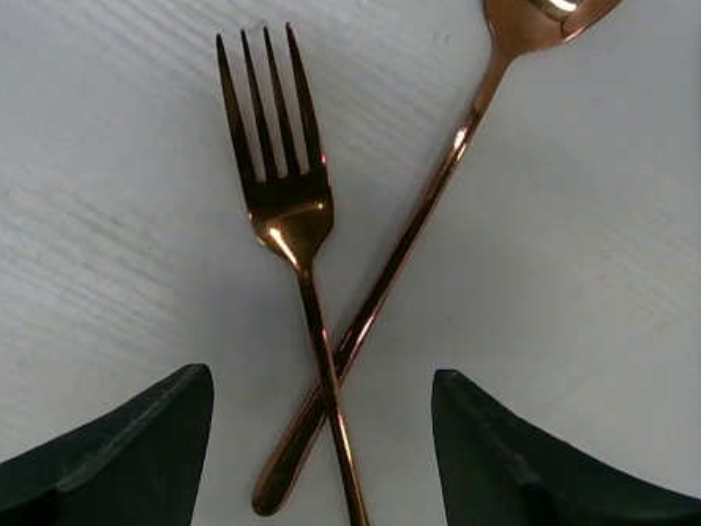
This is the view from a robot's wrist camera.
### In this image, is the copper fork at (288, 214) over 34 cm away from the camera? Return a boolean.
false

